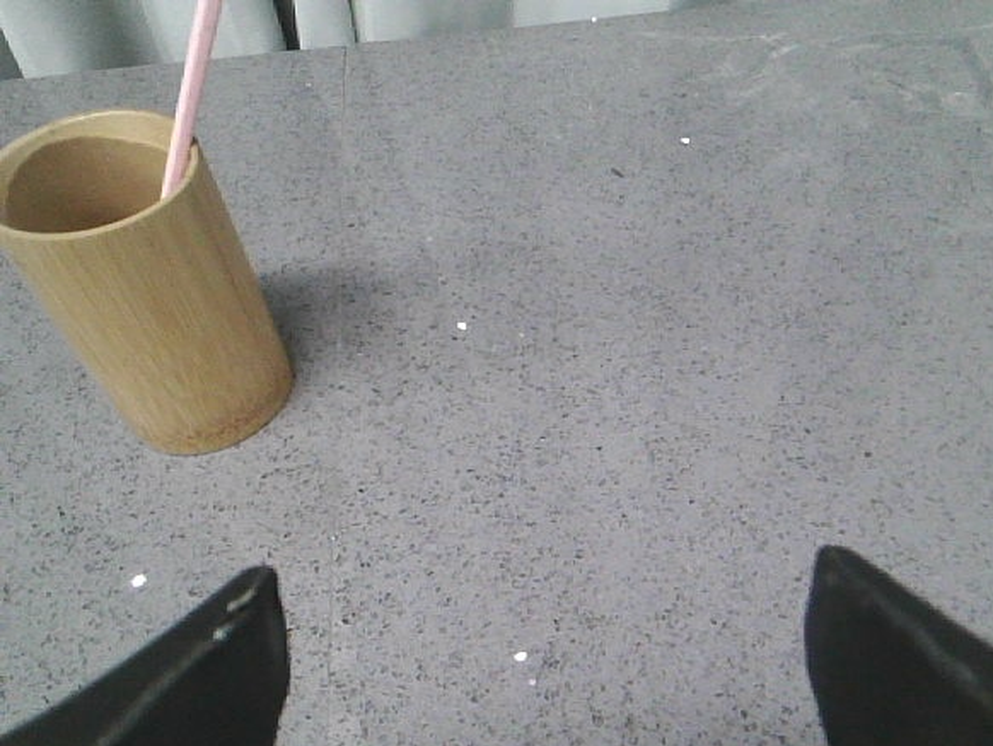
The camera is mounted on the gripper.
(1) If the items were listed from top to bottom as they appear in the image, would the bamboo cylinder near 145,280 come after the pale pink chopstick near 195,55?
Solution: Yes
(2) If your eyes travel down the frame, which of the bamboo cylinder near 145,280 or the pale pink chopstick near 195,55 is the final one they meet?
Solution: The bamboo cylinder
